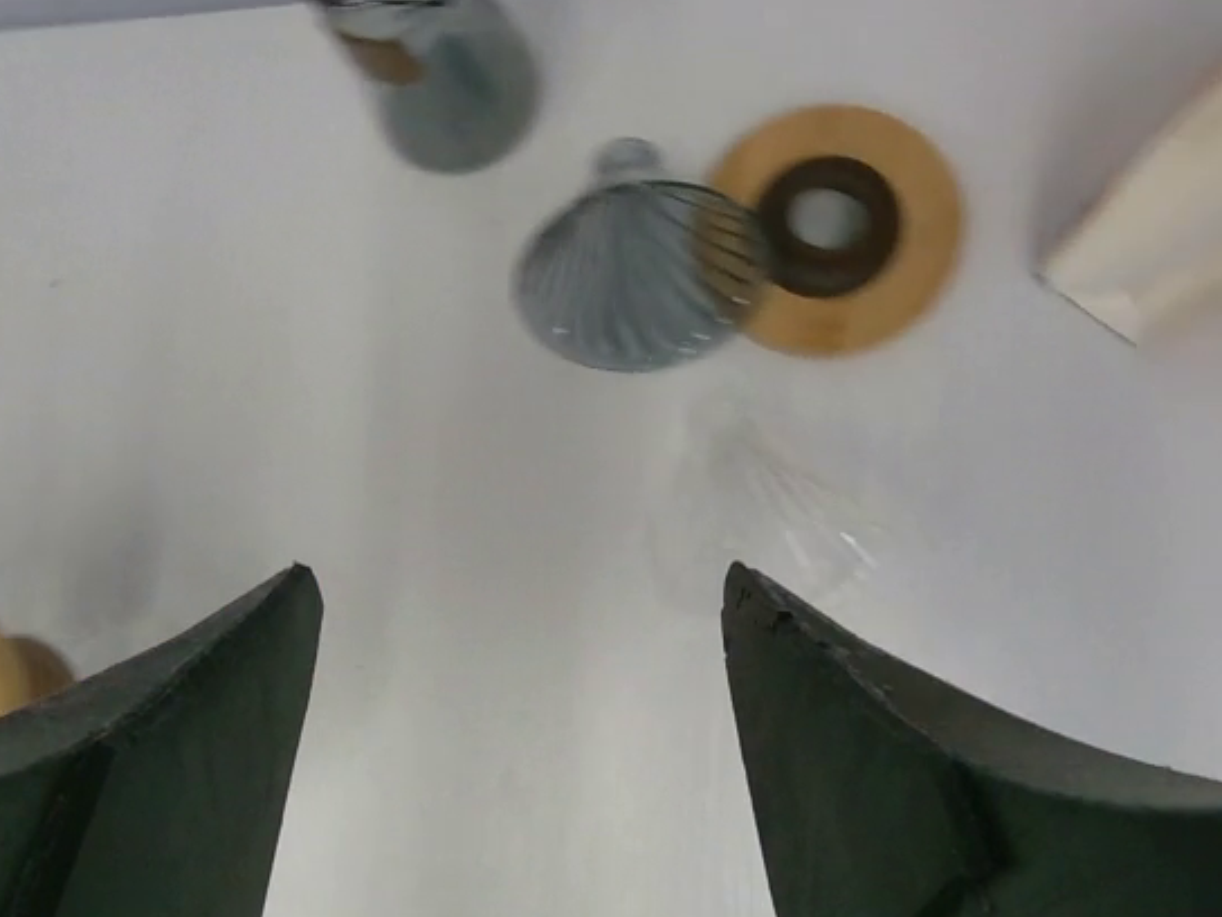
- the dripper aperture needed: 10 cm
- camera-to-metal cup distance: 37 cm
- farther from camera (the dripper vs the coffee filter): the dripper
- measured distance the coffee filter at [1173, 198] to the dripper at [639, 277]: 21 cm
